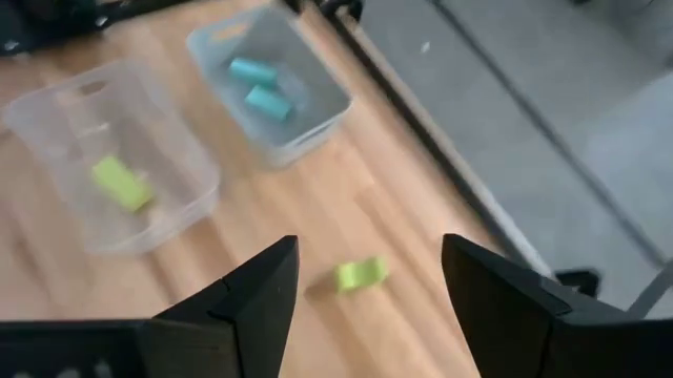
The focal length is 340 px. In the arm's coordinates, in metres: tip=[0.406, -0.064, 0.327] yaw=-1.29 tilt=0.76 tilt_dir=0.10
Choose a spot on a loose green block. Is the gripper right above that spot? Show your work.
Loose green block: at (360, 275)
Spot straight below the gripper: (303, 306)
Error right in the image ≈ 0.068 m
Error up in the image ≈ 0.039 m
Image right, in the arm's axes = (cos(yaw), sin(yaw)) = (cos(-1.29), sin(-1.29)) = (0.277, -0.961)
Image up, in the arm's axes = (-sin(yaw), cos(yaw)) = (0.961, 0.277)
Move = error right · image right + error up · image up = 0.068 · (0.277, -0.961) + 0.039 · (0.961, 0.277) = (0.056, -0.055) m
New position = tip + move = (0.406, -0.064) + (0.056, -0.055) = (0.462, -0.119) m
Length of the move = √(0.056² + (-0.055)²) = 0.078 m
Lined up (within 0.02 m)? 0.078 ≥ 0.02, so no
